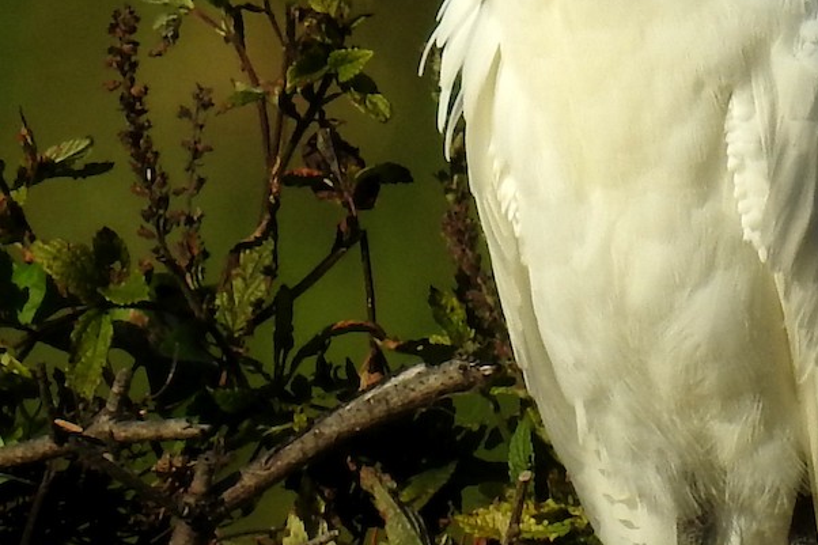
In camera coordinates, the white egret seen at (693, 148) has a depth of 103.8 cm.
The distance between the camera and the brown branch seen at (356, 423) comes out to 85.3 cm.
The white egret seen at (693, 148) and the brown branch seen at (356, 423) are 22.4 cm apart.
